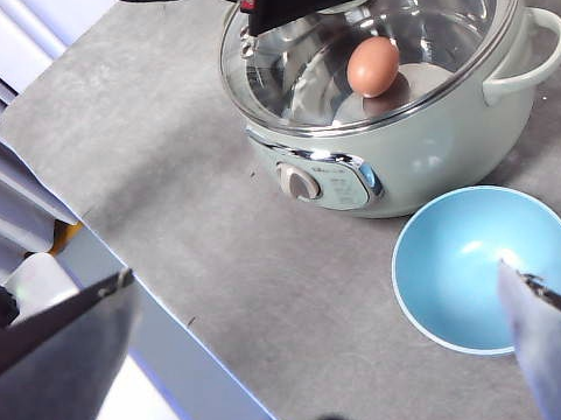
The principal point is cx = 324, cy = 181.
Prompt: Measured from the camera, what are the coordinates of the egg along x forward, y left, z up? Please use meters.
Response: (0.450, -0.042, 0.103)

